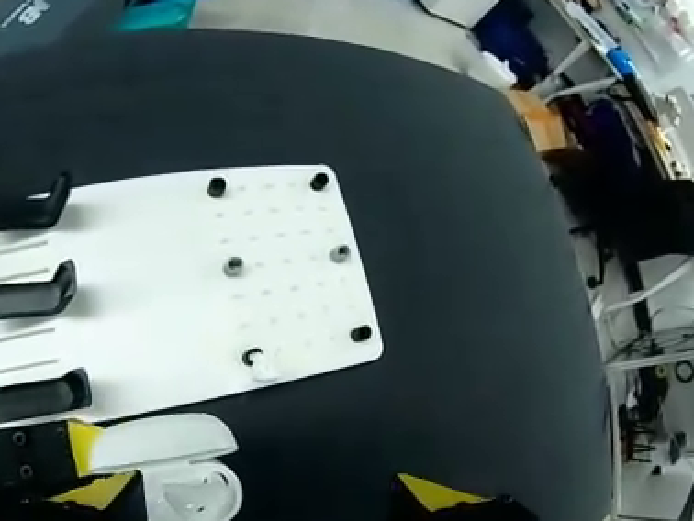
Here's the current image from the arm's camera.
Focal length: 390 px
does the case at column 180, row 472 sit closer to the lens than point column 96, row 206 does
Yes.

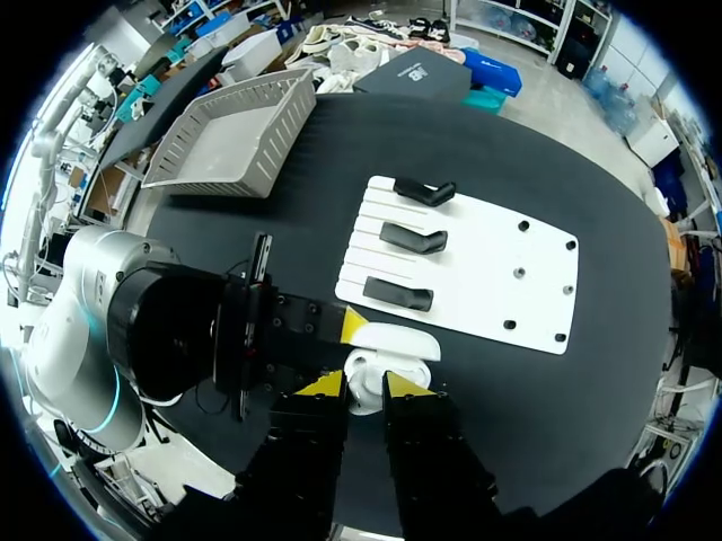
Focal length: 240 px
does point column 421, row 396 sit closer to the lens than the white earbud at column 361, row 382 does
Yes.

